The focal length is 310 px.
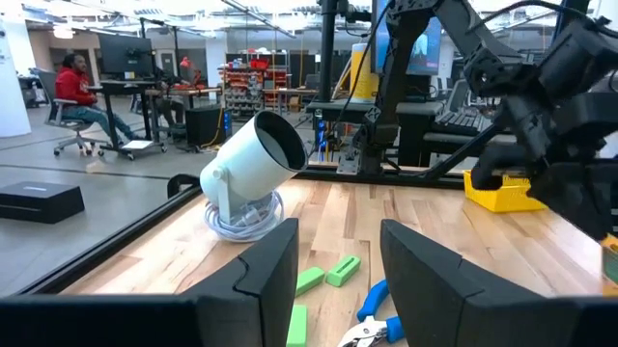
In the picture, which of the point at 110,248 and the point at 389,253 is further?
the point at 110,248

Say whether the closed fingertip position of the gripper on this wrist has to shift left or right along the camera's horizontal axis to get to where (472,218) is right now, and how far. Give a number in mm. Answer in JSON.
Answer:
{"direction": "right", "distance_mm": 214}

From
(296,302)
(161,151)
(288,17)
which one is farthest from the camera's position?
(288,17)

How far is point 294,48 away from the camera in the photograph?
370.6cm

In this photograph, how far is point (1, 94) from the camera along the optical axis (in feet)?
11.339

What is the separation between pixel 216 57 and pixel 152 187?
2.055m

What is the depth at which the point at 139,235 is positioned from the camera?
0.392 metres

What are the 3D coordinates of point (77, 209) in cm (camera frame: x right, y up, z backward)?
(-162.5, -23.0, -214.7)

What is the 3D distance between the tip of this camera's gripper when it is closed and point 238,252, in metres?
0.274

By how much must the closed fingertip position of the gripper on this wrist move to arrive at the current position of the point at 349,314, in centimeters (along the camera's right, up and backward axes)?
(2.3, -10.3, -16.5)

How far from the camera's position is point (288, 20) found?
3568 millimetres

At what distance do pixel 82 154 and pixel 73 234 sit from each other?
162.0 centimetres

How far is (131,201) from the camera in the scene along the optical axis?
2.236 metres

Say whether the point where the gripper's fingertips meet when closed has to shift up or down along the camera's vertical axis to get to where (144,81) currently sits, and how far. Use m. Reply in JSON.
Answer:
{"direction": "up", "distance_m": 1.029}

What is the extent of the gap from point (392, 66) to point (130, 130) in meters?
3.560

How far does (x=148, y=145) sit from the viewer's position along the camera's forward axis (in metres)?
3.231

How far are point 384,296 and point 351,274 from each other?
4.2 cm

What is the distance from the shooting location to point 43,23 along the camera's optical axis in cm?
377.1

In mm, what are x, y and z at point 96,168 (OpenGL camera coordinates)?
(-1952, 76, -2803)

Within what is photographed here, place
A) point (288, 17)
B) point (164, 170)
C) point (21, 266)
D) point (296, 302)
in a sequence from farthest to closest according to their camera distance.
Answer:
point (288, 17) > point (164, 170) > point (21, 266) > point (296, 302)

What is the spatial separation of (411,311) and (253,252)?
0.044 m

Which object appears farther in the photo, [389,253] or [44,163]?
[44,163]

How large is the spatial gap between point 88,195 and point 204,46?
2.264 m

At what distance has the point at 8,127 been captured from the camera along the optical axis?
3.514m

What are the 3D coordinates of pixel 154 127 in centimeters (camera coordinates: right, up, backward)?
(-175.3, 54.4, -345.4)

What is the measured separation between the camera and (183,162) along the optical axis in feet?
9.588

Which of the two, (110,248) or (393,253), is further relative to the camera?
(110,248)
